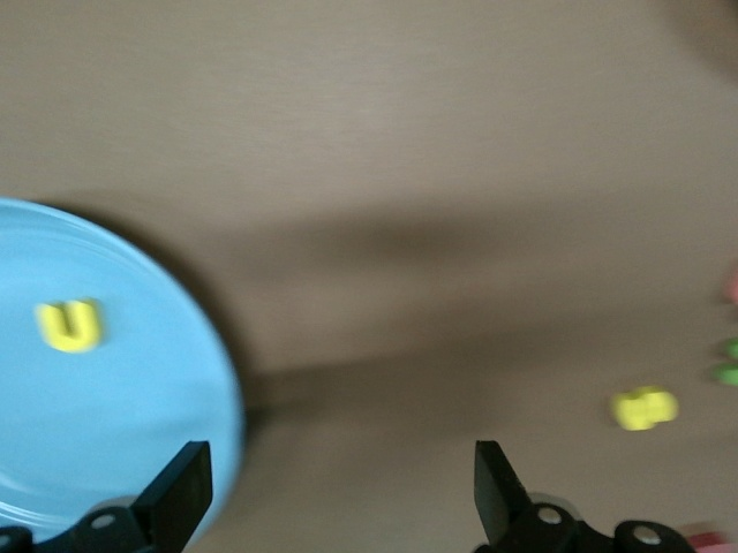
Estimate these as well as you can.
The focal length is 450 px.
please estimate depth for the blue plate at (117, 393)
A) 440 millimeters
B) 222 millimeters
=> B) 222 millimeters
Is the spot at pixel (32, 61) more distant from the camera than 98 millimeters?
A) Yes
B) No
=> A) Yes
Camera distance of the spot at pixel (125, 502)?
A) 30 millimeters
B) 60 millimeters
C) 235 millimeters
D) 119 millimeters
=> C) 235 millimeters
How far is the spot at pixel (471, 159) from where the picture was taken?
A) 432 millimeters
B) 913 millimeters
C) 205 millimeters
=> C) 205 millimeters
I need the actual distance from the blue plate at (117, 393) to the spot at pixel (634, 304), not the on-screen one.
A) 174 millimeters
B) 115 millimeters
C) 399 millimeters
D) 263 millimeters
=> D) 263 millimeters
What depth would a depth sensor at the camera report for the spot at pixel (634, 304)?
A) 222 millimeters
B) 317 millimeters
=> A) 222 millimeters
